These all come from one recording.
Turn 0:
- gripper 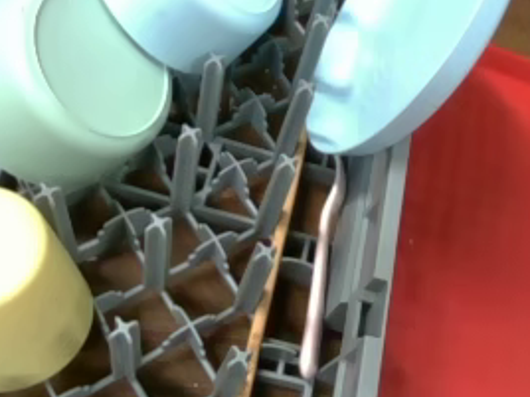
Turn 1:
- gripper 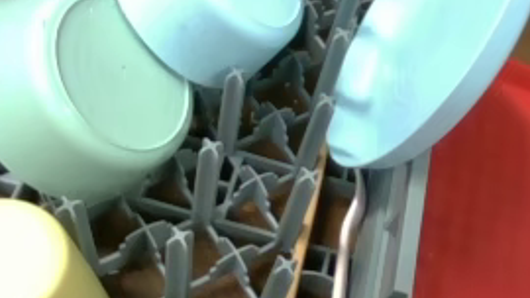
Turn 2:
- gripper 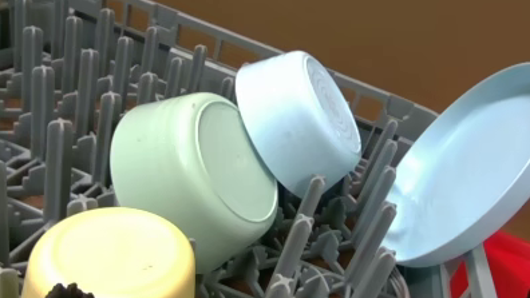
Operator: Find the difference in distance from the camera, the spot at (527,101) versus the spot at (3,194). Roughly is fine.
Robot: 8 cm
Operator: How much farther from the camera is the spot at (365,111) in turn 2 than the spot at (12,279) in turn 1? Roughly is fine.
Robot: 23 cm
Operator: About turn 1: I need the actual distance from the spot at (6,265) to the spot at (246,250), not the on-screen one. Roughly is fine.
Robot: 14 cm
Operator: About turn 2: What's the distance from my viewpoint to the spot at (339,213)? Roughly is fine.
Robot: 38 cm
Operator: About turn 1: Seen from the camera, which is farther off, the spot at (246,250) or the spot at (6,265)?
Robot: the spot at (246,250)
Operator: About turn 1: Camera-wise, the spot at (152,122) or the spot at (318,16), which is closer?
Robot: the spot at (152,122)
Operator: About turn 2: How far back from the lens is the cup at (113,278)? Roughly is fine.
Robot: 15 cm
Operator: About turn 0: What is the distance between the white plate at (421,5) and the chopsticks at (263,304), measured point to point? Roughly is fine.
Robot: 21 cm
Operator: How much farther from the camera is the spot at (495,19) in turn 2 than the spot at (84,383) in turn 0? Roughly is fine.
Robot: 18 cm
